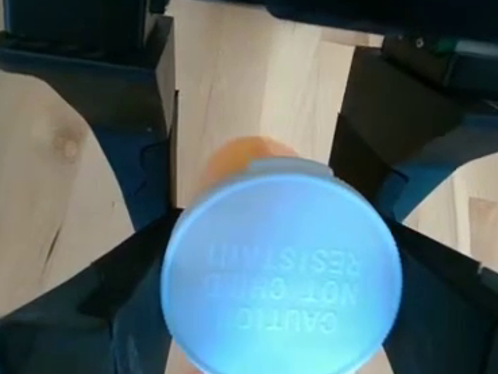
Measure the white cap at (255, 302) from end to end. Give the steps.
Actual span ≈ 4.7 cm
Edges: (188, 357), (372, 207)
Apparent span = sqrt((372 - 188)^2 + (357 - 207)^2) = 237 px
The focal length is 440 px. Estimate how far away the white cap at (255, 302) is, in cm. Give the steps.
Distance = focal length * actual span / apparent span = 440 * 4.7 / 237 = 8.7 cm
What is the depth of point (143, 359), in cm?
7.8
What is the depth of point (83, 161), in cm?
35.7
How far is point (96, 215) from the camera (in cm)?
34.3
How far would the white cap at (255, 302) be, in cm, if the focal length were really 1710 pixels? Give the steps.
Distance = focal length * actual span / apparent span = 1710 * 4.7 / 237 = 33.9 cm
